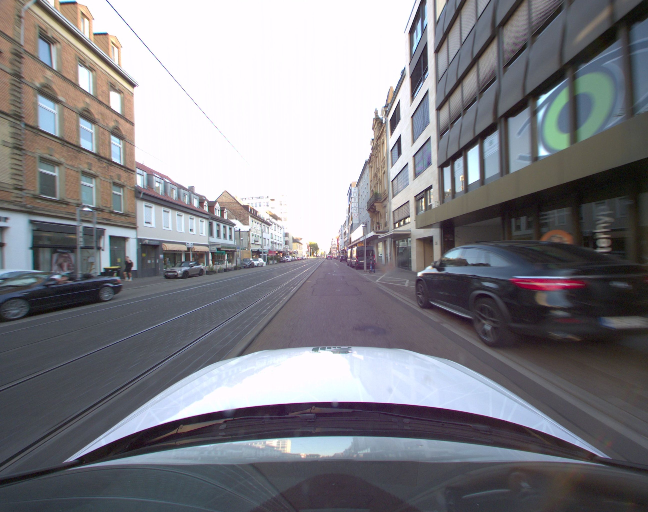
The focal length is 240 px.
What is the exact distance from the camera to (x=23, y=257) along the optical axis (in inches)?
502

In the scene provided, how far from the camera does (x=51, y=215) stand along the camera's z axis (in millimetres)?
14134

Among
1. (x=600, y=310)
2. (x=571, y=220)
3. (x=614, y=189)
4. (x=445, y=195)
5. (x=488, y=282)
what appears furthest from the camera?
(x=445, y=195)

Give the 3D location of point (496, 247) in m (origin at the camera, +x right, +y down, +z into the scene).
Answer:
(2.89, -0.12, 4.18)

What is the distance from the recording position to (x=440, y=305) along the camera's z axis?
18.7ft

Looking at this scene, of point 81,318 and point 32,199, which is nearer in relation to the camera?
point 81,318

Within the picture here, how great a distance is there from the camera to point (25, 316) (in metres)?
6.97

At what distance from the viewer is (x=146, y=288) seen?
14.7 meters

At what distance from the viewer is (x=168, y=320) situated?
5.84m

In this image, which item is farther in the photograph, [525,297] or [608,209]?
[608,209]

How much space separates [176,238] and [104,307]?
2050 cm

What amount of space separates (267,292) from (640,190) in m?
10.9

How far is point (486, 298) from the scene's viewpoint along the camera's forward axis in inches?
157

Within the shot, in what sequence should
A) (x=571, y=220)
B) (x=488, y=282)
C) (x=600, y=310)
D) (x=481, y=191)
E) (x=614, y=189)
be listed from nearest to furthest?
1. (x=600, y=310)
2. (x=488, y=282)
3. (x=614, y=189)
4. (x=571, y=220)
5. (x=481, y=191)

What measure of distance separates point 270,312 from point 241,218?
48324 mm

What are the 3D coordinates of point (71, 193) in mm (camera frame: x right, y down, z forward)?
(-16445, -3831, 15482)

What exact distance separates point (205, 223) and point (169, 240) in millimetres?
8169

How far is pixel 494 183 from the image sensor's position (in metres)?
7.78

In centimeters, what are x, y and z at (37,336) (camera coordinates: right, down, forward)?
(-578, 162, 482)

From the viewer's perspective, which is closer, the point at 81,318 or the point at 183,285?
the point at 81,318

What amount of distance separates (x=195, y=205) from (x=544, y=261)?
116 feet

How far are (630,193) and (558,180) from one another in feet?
5.31

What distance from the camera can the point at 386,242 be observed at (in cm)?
2947
